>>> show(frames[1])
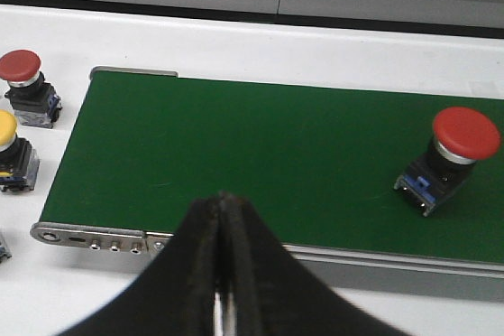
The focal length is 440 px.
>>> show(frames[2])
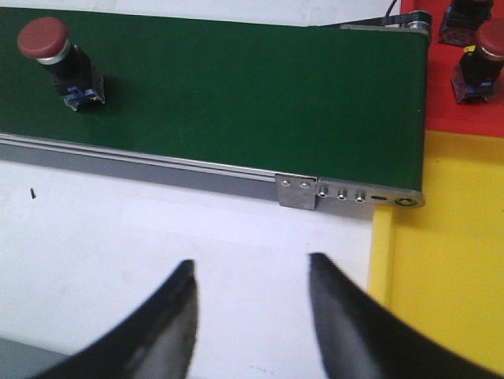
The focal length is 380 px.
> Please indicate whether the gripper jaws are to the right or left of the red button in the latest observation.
Left.
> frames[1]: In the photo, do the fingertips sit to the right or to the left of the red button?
Left.
